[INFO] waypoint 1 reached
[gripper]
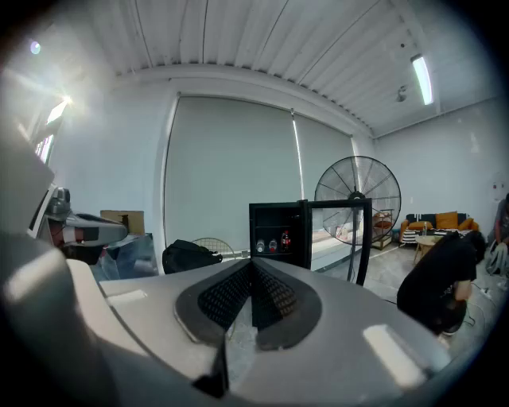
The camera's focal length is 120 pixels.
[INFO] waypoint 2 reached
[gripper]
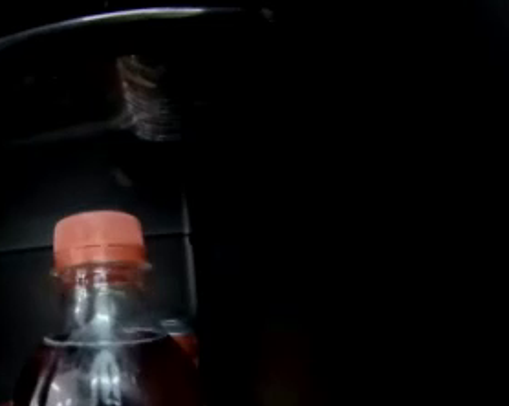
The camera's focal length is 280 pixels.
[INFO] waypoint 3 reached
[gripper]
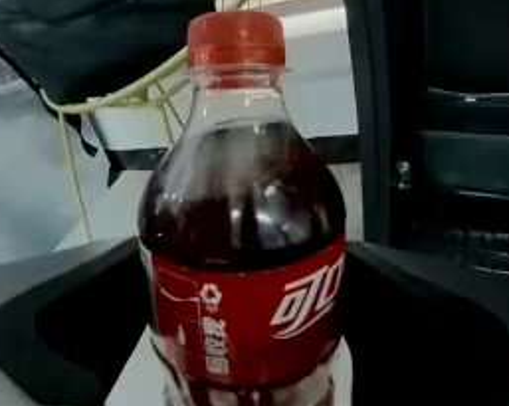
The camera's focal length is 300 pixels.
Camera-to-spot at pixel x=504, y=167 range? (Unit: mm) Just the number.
378
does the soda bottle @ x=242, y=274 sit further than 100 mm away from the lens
no
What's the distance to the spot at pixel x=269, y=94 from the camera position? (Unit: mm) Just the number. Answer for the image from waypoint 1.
1375
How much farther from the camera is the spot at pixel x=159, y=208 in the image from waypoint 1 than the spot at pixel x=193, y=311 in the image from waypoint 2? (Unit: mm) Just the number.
822
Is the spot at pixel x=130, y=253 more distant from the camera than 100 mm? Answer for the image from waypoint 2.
no
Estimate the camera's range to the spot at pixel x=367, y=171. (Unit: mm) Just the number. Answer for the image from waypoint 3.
328
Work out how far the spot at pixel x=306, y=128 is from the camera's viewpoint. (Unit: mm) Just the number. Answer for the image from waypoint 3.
765
